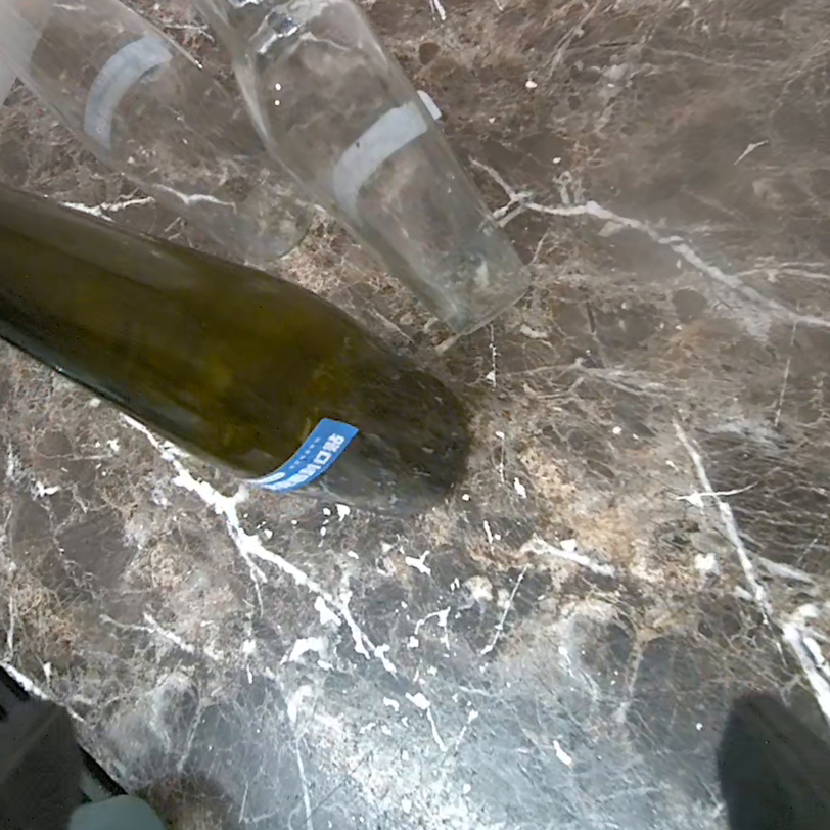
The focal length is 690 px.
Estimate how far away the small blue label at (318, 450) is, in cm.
25.7
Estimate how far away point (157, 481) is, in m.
0.47
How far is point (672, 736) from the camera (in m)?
0.30
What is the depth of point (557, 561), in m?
0.34
